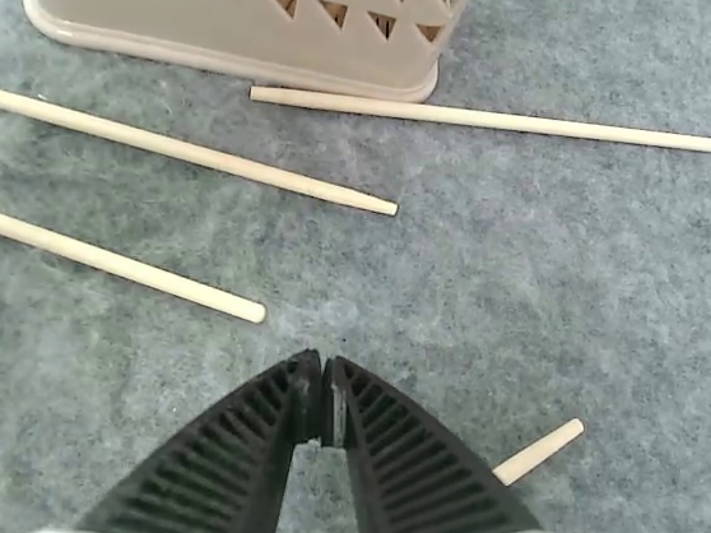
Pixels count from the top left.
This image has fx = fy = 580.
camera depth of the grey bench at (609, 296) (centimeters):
19.0
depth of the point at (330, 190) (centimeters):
18.5
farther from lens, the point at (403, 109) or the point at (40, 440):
point at (403, 109)
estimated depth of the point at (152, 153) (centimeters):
18.3
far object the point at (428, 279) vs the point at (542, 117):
point at (542, 117)
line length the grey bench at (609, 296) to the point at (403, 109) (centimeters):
9.2
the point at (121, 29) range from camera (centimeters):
18.7
